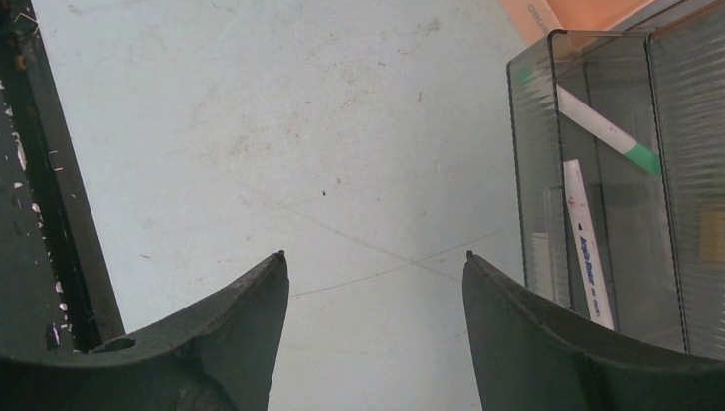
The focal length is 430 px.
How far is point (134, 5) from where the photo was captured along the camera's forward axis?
29.6cm

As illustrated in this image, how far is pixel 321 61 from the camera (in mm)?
315

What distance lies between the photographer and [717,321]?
0.701 feet

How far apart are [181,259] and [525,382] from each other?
269 millimetres

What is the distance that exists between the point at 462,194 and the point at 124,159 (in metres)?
0.243

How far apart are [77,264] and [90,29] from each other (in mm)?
157

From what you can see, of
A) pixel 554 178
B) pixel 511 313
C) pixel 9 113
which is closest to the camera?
pixel 511 313

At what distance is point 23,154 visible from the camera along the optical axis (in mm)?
285

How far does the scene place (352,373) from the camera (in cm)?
31.9

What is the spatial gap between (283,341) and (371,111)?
18.0 centimetres

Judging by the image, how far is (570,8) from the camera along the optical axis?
1.125 ft

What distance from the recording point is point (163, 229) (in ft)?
0.982

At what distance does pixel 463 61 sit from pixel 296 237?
18.6 centimetres

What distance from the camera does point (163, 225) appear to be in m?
0.299

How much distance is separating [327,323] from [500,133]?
0.199m

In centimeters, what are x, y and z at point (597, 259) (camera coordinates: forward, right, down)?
(27.4, 15.4, 3.5)

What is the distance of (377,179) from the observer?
0.322 m

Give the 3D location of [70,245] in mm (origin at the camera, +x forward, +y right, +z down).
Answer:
(292, -196, 27)

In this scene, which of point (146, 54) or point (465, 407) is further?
point (465, 407)

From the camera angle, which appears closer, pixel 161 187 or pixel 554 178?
pixel 554 178

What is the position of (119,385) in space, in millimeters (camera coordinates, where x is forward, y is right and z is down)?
(52, -29, 22)

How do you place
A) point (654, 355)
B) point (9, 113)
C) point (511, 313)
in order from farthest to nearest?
point (9, 113) > point (511, 313) > point (654, 355)

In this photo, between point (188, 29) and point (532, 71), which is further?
point (188, 29)
